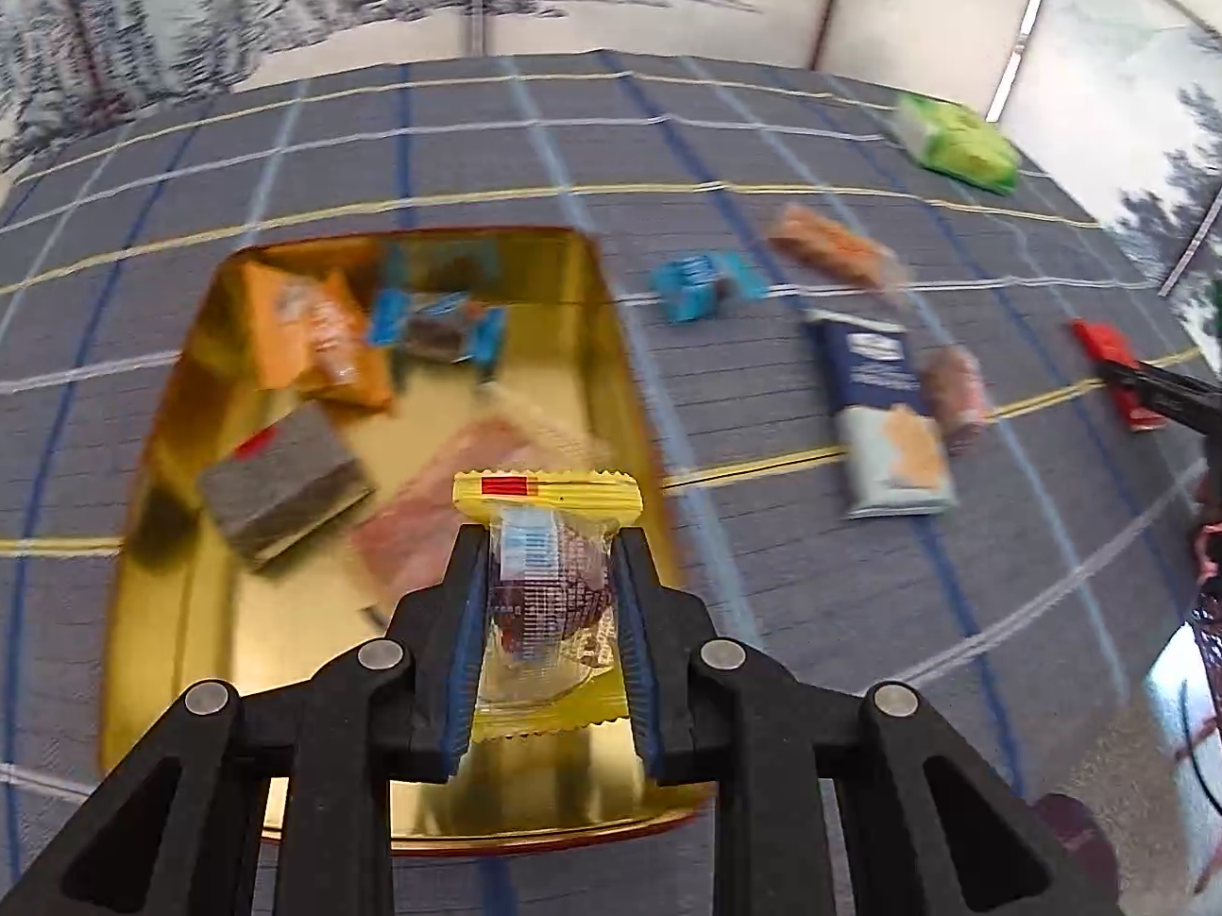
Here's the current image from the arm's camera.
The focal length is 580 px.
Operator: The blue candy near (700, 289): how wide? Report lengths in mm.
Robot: About 34 mm.
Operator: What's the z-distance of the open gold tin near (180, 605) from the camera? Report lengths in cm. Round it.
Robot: About 18 cm.
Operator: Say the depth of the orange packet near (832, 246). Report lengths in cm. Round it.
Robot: About 33 cm.
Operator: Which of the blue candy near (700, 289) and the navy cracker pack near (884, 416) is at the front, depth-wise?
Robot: The navy cracker pack.
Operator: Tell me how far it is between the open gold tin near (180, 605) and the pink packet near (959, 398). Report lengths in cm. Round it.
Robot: About 36 cm.
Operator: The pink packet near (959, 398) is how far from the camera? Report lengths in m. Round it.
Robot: About 0.24 m.
